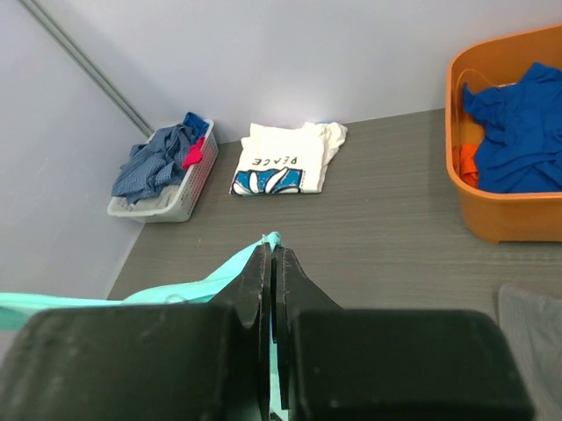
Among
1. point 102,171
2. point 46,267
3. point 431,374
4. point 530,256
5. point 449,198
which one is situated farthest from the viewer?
point 102,171

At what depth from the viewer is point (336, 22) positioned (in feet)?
2.343

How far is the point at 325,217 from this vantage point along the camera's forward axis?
782 millimetres

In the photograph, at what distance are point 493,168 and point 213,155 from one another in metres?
0.743

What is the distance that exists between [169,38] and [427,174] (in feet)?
2.267

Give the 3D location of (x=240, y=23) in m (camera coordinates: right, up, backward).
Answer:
(-0.094, 0.418, -0.763)

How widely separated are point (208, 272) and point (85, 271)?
1.260ft

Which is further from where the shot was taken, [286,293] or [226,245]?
[226,245]

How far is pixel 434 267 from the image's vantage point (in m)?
0.619

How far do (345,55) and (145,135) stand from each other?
0.708 m

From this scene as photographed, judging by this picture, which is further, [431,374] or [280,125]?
[280,125]

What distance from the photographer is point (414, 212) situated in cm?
69.9

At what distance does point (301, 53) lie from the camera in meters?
0.791

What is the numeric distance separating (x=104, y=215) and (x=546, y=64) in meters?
1.124

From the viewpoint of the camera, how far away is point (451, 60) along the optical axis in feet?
2.160

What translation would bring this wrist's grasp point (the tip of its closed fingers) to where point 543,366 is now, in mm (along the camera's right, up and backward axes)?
(343, -186, -295)

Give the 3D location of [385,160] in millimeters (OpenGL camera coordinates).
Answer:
(244, 118, -808)

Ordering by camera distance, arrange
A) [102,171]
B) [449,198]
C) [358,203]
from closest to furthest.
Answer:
1. [449,198]
2. [358,203]
3. [102,171]

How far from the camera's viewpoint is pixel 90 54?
938mm

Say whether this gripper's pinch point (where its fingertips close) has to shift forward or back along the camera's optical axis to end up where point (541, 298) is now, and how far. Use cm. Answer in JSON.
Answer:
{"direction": "forward", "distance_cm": 29.2}

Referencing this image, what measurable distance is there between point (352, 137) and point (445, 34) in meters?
0.305

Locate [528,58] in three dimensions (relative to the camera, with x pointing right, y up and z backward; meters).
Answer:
(0.474, 0.293, -0.657)

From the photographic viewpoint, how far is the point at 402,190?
740mm

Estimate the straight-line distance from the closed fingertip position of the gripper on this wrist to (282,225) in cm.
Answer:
67.2

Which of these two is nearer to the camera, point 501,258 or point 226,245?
point 501,258

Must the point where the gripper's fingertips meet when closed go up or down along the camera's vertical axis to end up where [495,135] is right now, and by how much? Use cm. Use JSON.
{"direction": "up", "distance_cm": 16.0}

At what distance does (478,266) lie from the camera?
1.934 ft
